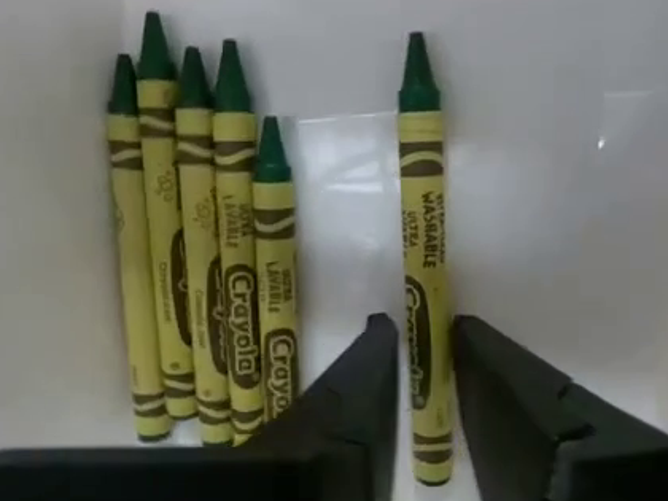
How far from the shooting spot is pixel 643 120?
0.09 meters

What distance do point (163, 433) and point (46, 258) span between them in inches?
2.10

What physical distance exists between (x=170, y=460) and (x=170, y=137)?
0.310 feet

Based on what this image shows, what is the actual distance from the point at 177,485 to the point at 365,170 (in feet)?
0.27

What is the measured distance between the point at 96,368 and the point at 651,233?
0.426 ft

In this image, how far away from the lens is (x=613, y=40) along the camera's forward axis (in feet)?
0.29

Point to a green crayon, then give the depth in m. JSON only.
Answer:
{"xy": [422, 202], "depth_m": 0.100}

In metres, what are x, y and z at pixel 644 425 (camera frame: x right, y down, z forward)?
(0.038, 0.021, 0.059)

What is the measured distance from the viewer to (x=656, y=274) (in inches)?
3.74

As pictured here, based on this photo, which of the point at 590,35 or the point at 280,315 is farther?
the point at 280,315

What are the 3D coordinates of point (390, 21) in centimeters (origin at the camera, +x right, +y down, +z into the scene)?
(1.1, -4.5, 10.1)

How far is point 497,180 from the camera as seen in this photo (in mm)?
101

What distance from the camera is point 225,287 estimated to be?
4.70 inches

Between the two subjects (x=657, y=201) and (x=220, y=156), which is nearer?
(x=657, y=201)

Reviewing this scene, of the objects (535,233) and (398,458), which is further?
(398,458)

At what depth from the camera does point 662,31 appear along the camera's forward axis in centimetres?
8.6

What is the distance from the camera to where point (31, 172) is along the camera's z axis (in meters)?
0.11

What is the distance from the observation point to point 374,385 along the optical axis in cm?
7.2
